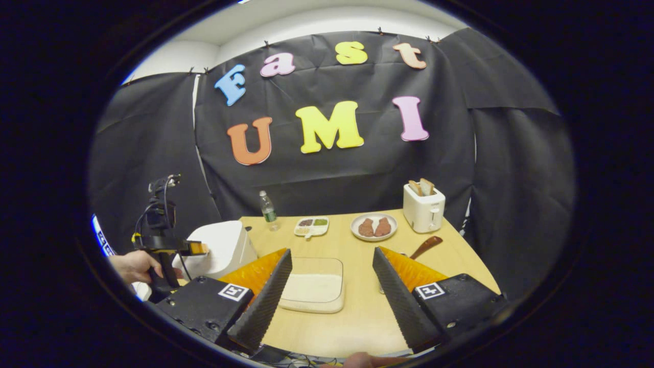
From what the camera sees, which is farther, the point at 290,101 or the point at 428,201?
the point at 290,101

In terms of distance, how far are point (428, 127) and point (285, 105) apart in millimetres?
822

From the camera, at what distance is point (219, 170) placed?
842 millimetres

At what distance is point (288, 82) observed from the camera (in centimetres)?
75.0

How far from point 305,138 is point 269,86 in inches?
17.82

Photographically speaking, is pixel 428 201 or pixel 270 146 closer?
pixel 428 201

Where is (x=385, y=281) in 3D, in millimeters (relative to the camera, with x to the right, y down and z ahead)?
(43, 82, 100)

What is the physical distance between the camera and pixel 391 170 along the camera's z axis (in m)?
0.845

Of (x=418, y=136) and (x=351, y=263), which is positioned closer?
(x=351, y=263)

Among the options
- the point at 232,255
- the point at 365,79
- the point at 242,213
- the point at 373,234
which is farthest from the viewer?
the point at 242,213

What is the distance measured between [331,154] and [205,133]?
0.805m

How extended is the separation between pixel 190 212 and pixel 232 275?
113.1cm

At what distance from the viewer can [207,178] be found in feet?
2.721

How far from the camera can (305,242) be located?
632mm

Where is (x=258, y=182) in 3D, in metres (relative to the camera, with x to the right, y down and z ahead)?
(-0.429, -0.031, 0.945)

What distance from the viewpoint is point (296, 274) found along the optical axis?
429 millimetres

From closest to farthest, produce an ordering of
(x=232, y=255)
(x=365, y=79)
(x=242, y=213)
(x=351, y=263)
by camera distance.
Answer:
(x=232, y=255) < (x=351, y=263) < (x=365, y=79) < (x=242, y=213)

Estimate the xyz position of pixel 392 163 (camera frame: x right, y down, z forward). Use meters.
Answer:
(0.342, -0.146, 0.831)

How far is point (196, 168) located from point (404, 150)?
125.2 centimetres

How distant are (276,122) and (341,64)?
1.833 feet

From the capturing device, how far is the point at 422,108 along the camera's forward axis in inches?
27.59

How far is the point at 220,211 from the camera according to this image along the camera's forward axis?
913 millimetres

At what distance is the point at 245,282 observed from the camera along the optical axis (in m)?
0.078
